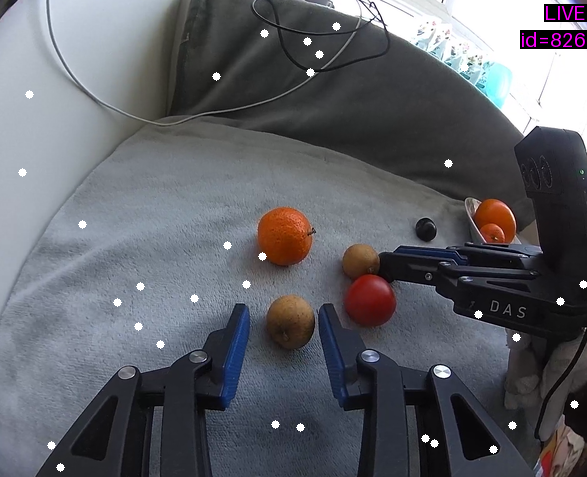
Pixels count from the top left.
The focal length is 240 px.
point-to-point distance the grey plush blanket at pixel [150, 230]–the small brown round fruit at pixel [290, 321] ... 0.109 m
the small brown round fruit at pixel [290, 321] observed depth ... 0.111 m
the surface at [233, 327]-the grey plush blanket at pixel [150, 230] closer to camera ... The surface at [233, 327]
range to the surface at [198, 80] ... 0.256 m
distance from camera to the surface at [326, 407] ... 0.099 m
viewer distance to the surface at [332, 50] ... 0.235 m
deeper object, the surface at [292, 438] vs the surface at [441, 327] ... The surface at [441, 327]
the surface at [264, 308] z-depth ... 0.131 m
